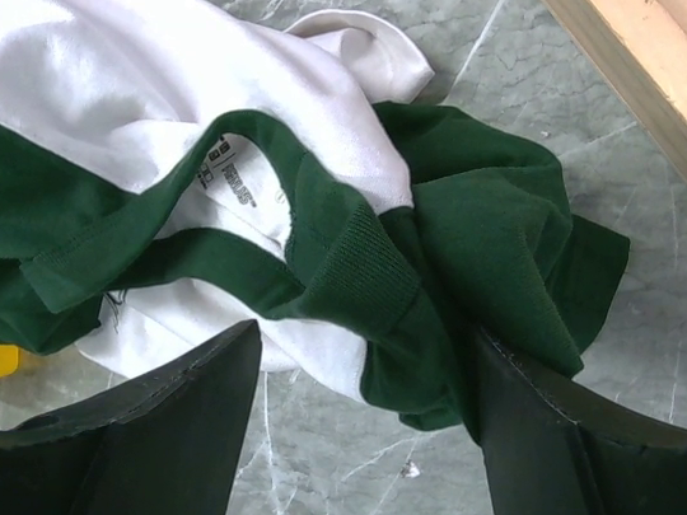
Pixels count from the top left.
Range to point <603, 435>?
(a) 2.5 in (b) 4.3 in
a
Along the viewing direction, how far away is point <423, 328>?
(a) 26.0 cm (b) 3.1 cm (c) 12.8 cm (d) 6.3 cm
c
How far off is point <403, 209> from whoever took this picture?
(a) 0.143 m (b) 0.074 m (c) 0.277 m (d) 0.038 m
a
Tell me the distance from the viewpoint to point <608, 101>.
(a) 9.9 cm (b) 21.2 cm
b
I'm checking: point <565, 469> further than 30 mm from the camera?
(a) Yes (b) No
a
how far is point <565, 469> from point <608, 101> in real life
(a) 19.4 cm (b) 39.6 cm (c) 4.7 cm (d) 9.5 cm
a
